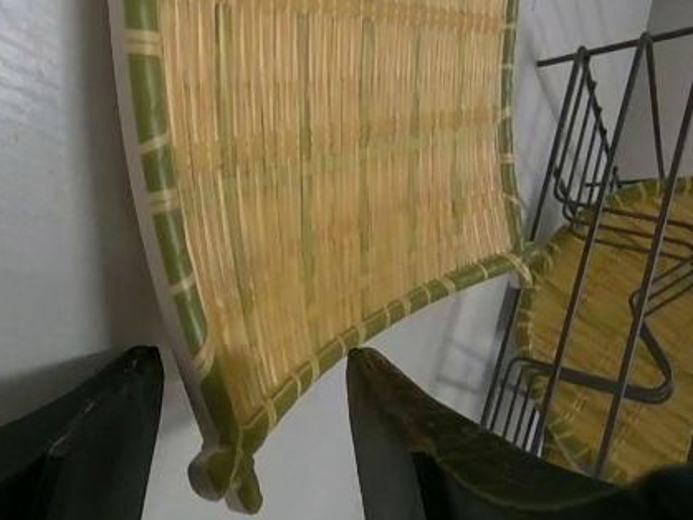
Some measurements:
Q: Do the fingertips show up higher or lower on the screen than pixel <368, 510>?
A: Higher.
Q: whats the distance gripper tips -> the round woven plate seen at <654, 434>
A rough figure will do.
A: Roughly 28 cm.
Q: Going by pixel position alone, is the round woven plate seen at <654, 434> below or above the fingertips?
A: Below.
